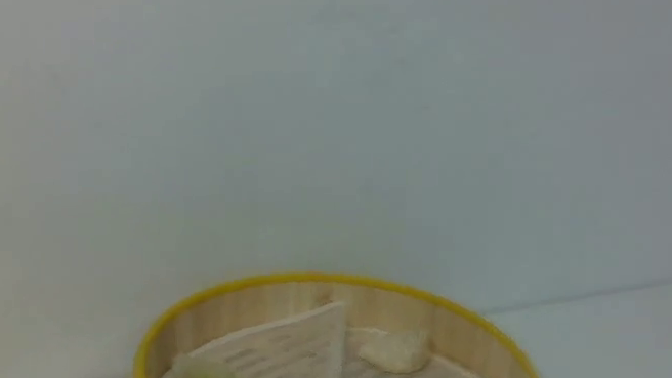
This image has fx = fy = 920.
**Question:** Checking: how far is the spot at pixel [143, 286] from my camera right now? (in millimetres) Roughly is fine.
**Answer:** 650

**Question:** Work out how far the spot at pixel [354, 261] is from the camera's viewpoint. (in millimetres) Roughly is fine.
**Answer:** 728

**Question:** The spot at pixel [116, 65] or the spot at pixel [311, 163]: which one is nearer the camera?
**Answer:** spot at pixel [116, 65]

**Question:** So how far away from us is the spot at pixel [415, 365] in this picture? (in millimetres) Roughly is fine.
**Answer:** 656

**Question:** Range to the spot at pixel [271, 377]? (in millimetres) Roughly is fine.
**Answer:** 642

